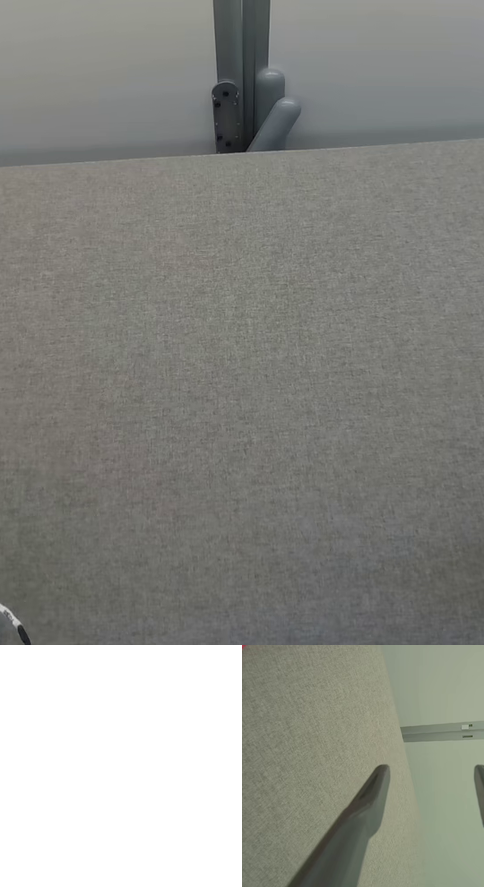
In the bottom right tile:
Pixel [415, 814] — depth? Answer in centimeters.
45.3 centimeters
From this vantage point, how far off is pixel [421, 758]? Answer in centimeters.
73.6 centimeters
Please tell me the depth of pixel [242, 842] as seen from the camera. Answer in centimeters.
15.4 centimeters
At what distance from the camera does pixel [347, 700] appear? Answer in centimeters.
24.6 centimeters
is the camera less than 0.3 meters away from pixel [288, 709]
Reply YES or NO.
YES
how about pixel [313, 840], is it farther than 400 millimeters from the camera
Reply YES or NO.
NO
